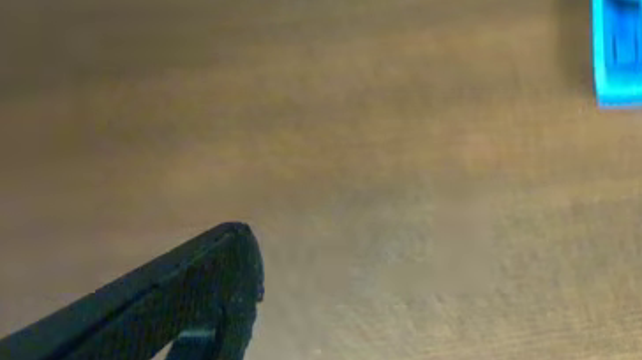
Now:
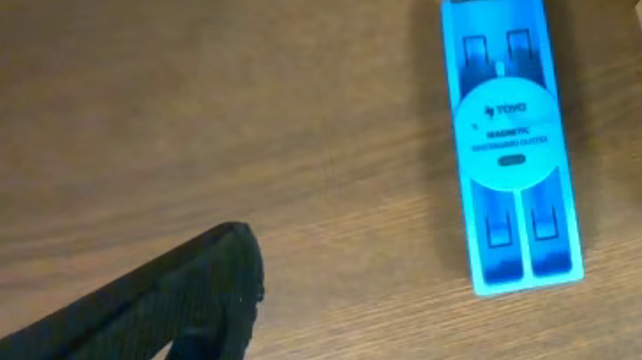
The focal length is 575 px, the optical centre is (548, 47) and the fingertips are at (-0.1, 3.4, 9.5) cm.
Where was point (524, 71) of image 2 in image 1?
out of view
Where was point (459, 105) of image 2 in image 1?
out of view
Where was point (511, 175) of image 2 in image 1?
out of view
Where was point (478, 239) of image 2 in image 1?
[604, 41]
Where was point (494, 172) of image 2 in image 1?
out of view
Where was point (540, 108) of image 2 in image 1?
out of view
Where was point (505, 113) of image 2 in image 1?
out of view
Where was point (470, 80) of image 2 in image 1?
out of view
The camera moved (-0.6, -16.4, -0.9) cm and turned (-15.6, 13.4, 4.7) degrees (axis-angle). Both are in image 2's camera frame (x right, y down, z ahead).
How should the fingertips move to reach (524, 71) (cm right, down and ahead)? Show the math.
Same point in image 1: out of view, so can't triangulate
Depth ≈ 28.2 cm
Right of the camera = (x - centre x) · depth / focal length = (524 - 548) · 28.2 / 575 = -1.2 cm
Down from the camera = (y - centre y) · depth / focal length = (71 - 47) · 28.2 / 575 = 1.2 cm
From the fingertips = (right, down, depth) - fingertips = (-1.2, 1.2, 28.2) - (-0.1, 3.4, 9.5) = (-1.1, -2.2, 18.7) cm
Between the fingers? no
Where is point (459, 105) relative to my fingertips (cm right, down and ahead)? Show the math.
Same point in image 1: out of view, so can't triangulate
Depth ≈ 27.1 cm
Right of the camera = (x - centre x) · depth / focal length = (459 - 548) · 27.1 / 575 = -4.2 cm
Down from the camera = (y - centre y) · depth / focal length = (105 - 47) · 27.1 / 575 = 2.7 cm
From the fingertips = (right, down, depth) - fingertips = (-4.2, 2.7, 27.1) - (-0.1, 3.4, 9.5) = (-4.1, -0.7, 17.6) cm
Between the fingers? no
